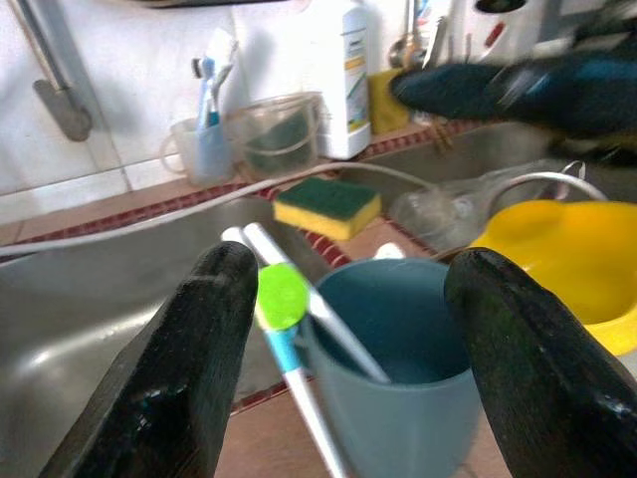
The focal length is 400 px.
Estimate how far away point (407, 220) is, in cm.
56.9
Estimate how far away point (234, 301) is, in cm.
8.3
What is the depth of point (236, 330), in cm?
8.4
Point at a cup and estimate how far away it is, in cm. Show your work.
Position in the image: (204, 149)
Opposite edges: (196, 119), (196, 184)
Size in pixels = 184 - 119 = 65 px
True size ≈ 8.4 cm
Distance from the camera = focal length * true size / size in pixels = 400 * 8.4 / 65 = 51.7 cm
